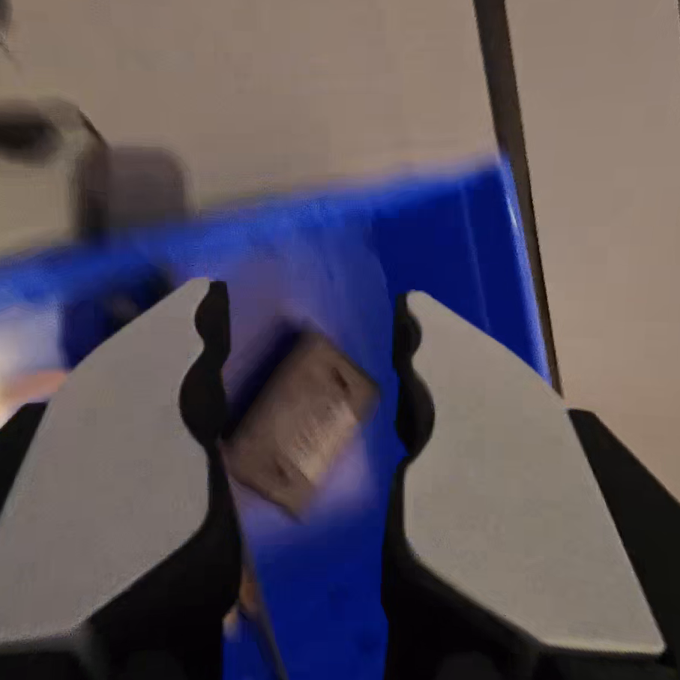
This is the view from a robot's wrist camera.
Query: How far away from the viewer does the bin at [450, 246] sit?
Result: About 29.2 cm
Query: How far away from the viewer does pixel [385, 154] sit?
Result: About 34.5 cm
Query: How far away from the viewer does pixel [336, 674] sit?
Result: About 27.7 cm
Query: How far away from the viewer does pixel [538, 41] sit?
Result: About 38.7 cm
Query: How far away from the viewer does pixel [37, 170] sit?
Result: About 26.7 cm
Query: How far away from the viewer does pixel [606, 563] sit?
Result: About 7.1 cm
